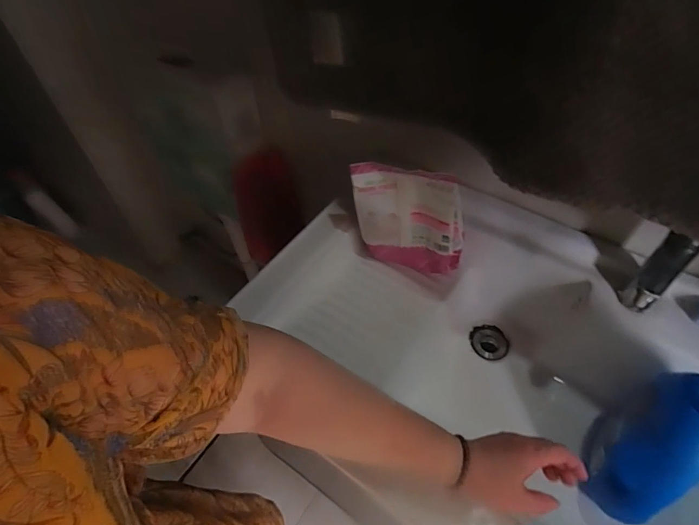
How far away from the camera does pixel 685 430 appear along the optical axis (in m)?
0.45

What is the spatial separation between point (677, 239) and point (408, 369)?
0.38 meters

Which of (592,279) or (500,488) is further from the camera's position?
(592,279)

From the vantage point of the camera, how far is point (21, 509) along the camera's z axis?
16.3cm

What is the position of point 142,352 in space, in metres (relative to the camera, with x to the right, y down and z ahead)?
(-0.110, 0.048, 0.221)

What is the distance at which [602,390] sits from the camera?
0.65 meters

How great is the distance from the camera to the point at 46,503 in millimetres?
170

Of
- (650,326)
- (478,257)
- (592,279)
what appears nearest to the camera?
(650,326)

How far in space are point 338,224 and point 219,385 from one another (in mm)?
482

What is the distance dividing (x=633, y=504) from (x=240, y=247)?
110.4 cm

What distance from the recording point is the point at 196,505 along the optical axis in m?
0.53

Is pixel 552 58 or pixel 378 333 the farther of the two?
pixel 378 333

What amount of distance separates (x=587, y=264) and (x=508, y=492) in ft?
1.34

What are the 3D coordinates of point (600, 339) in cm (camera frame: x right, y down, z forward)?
(38.3, 11.8, 63.5)

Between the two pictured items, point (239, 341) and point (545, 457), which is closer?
point (239, 341)

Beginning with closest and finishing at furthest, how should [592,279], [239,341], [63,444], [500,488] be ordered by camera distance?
[63,444] → [239,341] → [500,488] → [592,279]

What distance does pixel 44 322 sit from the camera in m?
0.17

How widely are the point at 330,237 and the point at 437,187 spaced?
8.44 inches

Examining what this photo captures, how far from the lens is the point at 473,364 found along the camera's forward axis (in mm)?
735

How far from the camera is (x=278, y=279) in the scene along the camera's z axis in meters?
0.64

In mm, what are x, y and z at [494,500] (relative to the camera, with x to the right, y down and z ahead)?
(139, 229, 401)

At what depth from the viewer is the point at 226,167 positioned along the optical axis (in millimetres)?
1004

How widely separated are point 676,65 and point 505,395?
52.2 centimetres
